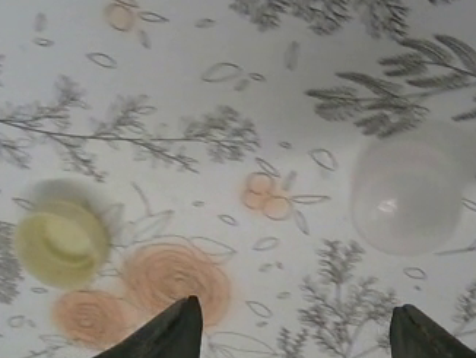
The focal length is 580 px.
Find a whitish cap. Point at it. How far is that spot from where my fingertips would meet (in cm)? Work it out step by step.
Where the fingertips would meet: pixel (293, 311), depth ≈ 14.9 cm
Whitish cap: pixel (415, 195), depth ≈ 17.5 cm
Forward = object depth - fingertip depth = 17.5 - 14.9 = 2.6 cm
Right of the fingertips ≈ 3.7 cm
Down from the fingertips ≈ -3.2 cm
Total distance = sqrt(forward^2 + right^2 + down^2) = sqrt(2.6^2 + 3.7^2 + (-3.2)^2) = 5.5 cm
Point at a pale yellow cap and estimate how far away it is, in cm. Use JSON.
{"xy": [62, 241], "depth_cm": 20.4}
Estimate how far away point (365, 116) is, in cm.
16.4
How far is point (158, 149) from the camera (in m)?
0.18
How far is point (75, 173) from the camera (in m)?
0.19
